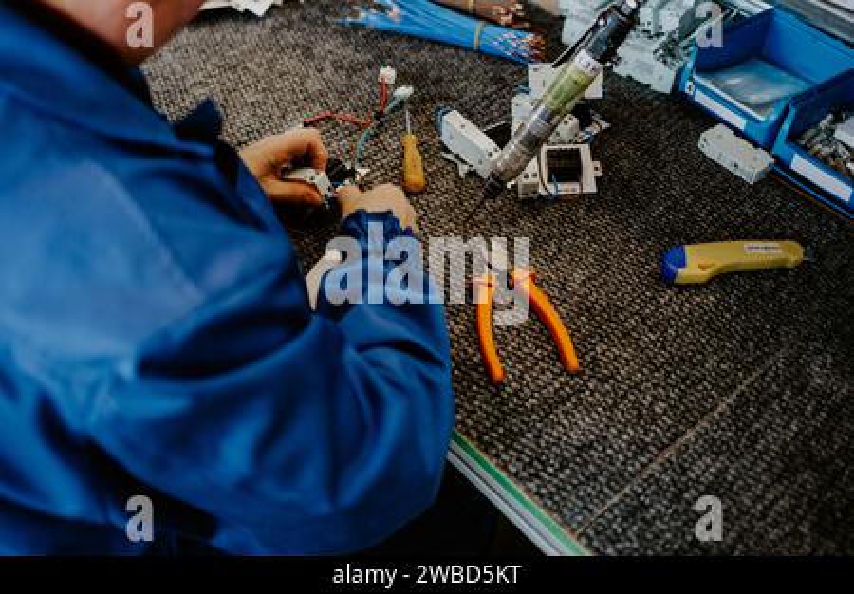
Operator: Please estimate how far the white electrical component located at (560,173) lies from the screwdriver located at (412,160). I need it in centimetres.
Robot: Straight line: 18.7 centimetres.
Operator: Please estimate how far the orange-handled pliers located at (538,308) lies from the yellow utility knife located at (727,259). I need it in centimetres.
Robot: Straight line: 23.5 centimetres.
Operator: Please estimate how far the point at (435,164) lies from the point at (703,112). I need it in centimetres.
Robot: Straight line: 37.2 centimetres.
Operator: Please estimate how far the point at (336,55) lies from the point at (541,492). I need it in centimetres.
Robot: Straight line: 77.3 centimetres.
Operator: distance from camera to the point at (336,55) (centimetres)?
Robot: 166.9 centimetres.
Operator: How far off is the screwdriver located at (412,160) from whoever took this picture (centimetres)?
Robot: 146.9 centimetres or so.
